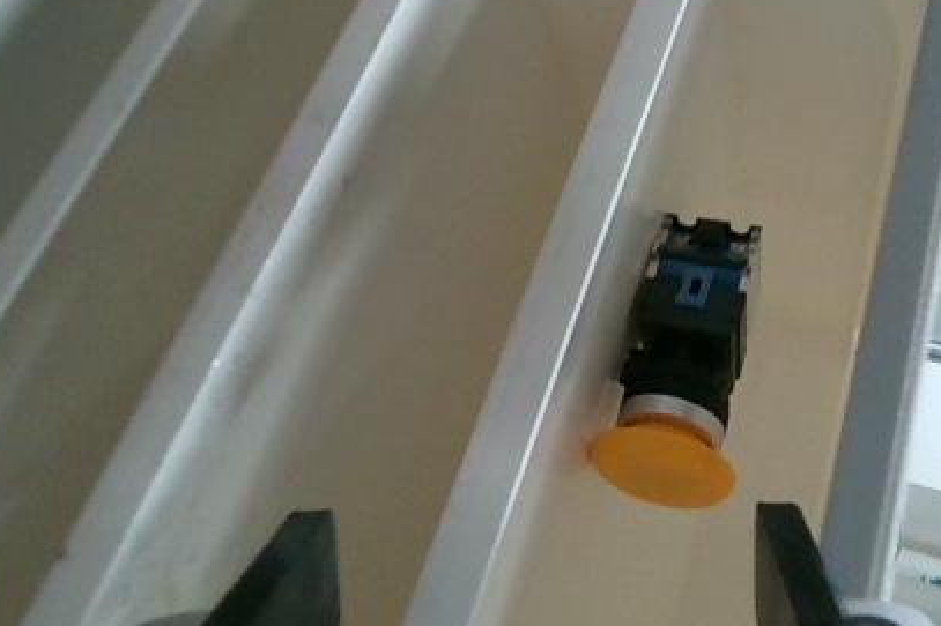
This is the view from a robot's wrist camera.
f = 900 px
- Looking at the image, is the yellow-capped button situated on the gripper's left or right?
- right
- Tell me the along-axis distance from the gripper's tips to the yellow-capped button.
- approx. 2.4 inches
